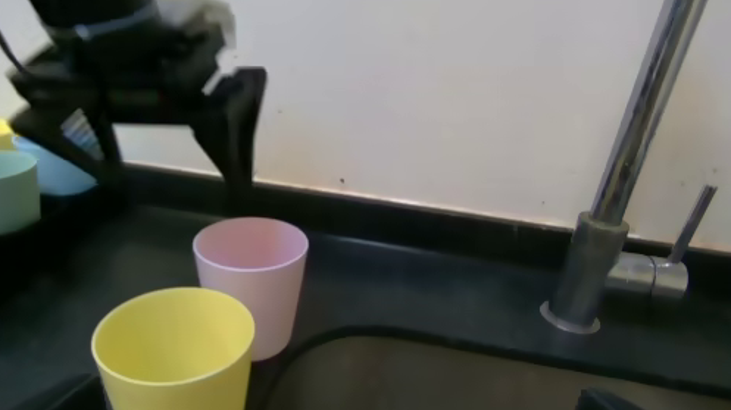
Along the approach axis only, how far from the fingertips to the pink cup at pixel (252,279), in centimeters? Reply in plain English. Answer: The forward offset of the pink cup at pixel (252,279) from the gripper's fingertips along the tool axis is 17.5cm.
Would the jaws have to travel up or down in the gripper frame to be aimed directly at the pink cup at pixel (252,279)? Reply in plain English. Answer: To aim directly at the pink cup at pixel (252,279), the end effector must shift, in its own frame, down.
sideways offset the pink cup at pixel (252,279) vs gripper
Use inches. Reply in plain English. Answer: In the left-right direction, the pink cup at pixel (252,279) is displaced from the claw by 2.3in to the left.
